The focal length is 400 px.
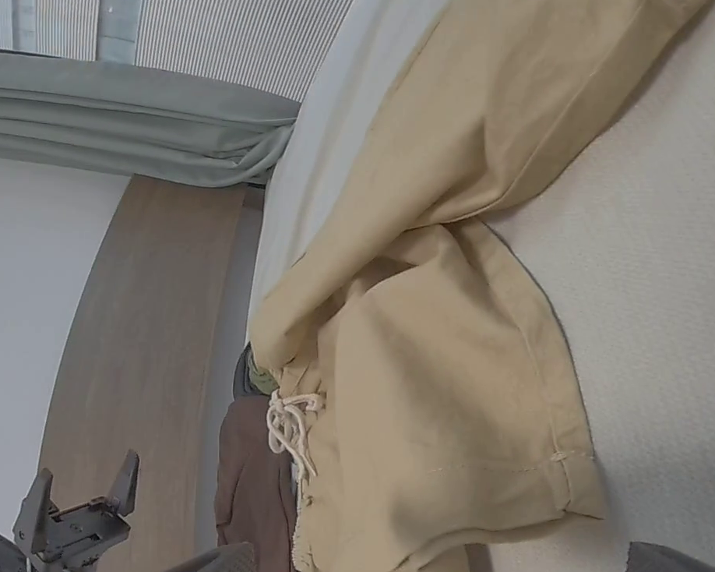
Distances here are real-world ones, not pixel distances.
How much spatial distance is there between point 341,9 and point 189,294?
0.90m

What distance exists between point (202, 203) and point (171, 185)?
0.424 feet

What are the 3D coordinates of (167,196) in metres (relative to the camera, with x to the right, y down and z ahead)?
(-0.619, -0.296, 1.293)

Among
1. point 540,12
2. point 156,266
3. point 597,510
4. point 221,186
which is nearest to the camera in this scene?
point 597,510

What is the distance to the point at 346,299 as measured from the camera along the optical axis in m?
0.24

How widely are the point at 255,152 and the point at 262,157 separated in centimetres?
2.6

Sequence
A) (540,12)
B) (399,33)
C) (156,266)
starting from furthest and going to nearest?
(156,266) > (399,33) > (540,12)

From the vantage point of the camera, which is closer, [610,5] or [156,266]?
[610,5]

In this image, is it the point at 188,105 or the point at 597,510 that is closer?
the point at 597,510

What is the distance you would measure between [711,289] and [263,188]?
4.774 feet

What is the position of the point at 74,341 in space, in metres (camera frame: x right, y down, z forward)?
(-0.746, 0.120, 0.968)

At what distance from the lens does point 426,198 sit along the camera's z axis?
171mm

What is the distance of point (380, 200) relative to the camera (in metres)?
0.20

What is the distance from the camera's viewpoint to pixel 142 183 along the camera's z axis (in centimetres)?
129.0

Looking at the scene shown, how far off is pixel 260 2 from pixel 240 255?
73.5 centimetres

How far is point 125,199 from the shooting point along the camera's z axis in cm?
124.4

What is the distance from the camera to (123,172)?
1.26 m

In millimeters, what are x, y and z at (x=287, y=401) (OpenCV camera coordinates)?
(-69, 107, 373)

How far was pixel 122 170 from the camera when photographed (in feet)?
4.10

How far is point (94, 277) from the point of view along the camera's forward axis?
3.541 feet

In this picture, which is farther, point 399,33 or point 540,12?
point 399,33

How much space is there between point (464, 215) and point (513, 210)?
0.02m

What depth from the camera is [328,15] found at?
108.1 centimetres
